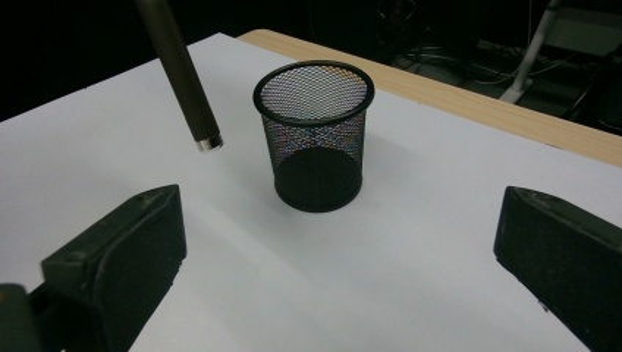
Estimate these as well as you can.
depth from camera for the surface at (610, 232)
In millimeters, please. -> Approximately 62 mm.
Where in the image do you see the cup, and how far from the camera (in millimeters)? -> (314, 137), 219 mm
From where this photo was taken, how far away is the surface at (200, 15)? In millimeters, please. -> Roughly 966 mm from the viewpoint.
